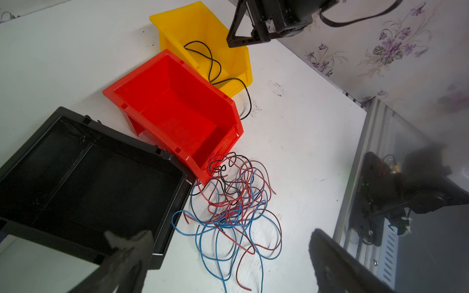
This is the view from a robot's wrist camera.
the empty red plastic bin at column 177, row 121 side-to-side offset	left 10.0 cm
distance, fingertips to the empty black plastic bin at column 76, row 172	26.5 cm
gripper advance to level with the empty red plastic bin at column 177, row 121	23.1 cm
